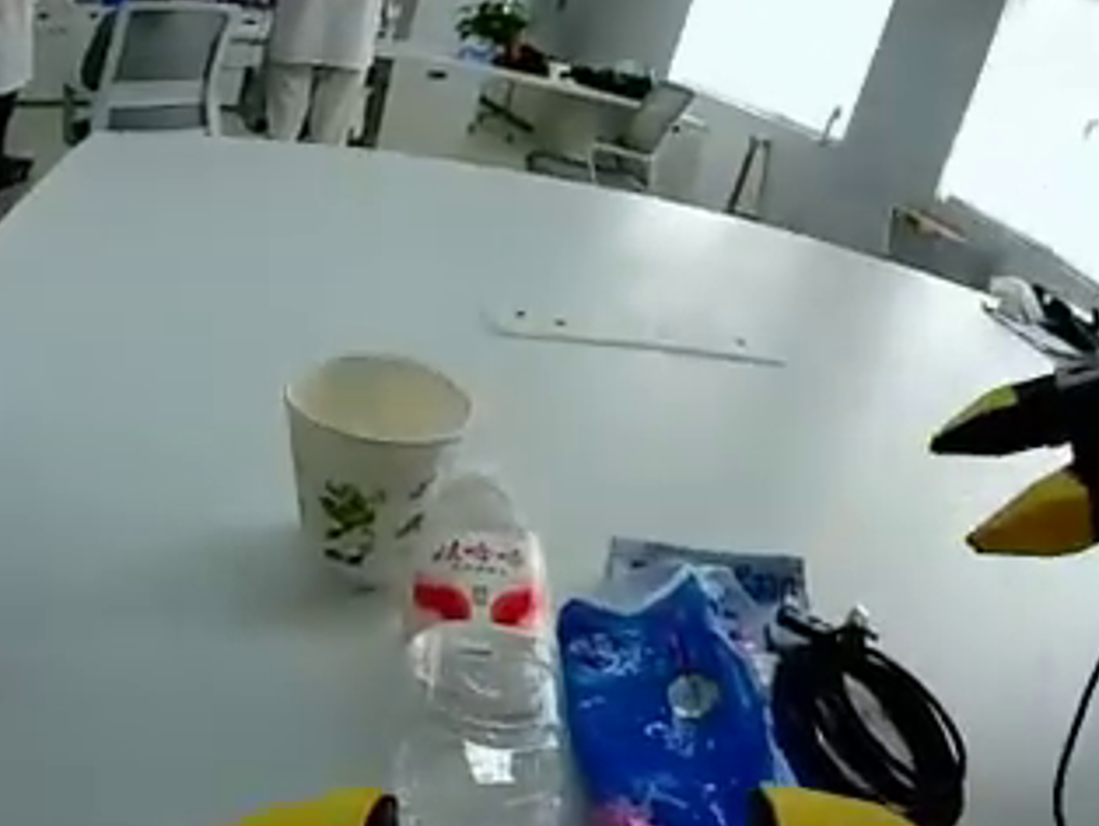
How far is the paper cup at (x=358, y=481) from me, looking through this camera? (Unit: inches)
About 11 inches.
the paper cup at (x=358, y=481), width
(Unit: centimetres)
About 6 centimetres.
